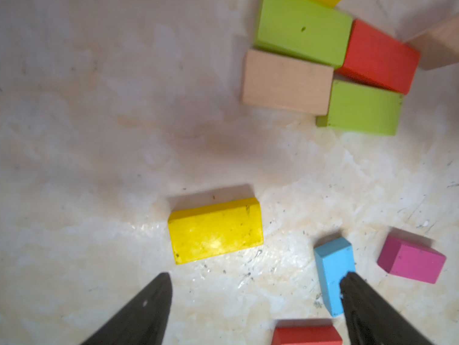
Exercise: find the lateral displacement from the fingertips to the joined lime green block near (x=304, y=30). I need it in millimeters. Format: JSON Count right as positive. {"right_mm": 30}
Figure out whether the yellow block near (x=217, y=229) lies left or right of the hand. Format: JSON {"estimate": "left"}
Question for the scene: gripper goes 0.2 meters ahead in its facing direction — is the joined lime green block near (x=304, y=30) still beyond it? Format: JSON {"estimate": false}
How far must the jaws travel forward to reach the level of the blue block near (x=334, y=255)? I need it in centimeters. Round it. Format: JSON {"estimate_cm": 5}
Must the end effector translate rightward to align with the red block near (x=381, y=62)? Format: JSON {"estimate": true}
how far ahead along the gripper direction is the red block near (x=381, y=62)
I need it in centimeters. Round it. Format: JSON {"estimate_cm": 10}
